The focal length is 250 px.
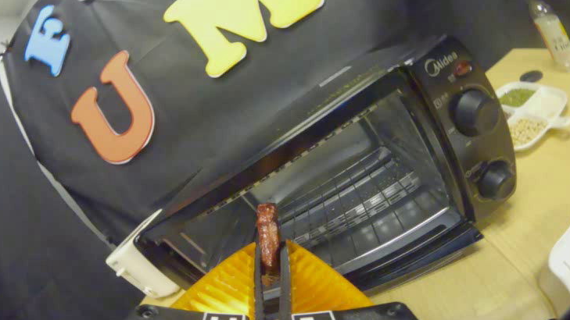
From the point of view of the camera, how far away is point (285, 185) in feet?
1.407

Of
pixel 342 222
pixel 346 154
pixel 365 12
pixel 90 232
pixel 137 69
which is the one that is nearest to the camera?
pixel 342 222

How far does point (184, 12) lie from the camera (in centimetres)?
51.0

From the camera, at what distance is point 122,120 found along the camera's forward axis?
0.599 metres

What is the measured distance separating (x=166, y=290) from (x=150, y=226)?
13.87 inches

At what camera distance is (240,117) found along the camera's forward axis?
575mm

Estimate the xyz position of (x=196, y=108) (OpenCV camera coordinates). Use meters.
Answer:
(-0.215, -0.142, 0.577)

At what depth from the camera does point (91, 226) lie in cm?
70.3

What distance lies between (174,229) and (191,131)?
1.442ft

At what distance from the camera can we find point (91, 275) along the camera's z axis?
0.592 metres

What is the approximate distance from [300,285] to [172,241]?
0.540ft

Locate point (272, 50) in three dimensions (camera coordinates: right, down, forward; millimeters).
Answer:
(-26, -287, 525)

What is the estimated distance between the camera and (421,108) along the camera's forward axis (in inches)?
5.85

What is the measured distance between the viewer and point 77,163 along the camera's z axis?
644 millimetres

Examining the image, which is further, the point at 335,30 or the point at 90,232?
the point at 90,232

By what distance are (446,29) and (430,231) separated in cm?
60.3

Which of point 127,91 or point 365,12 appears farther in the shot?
point 127,91

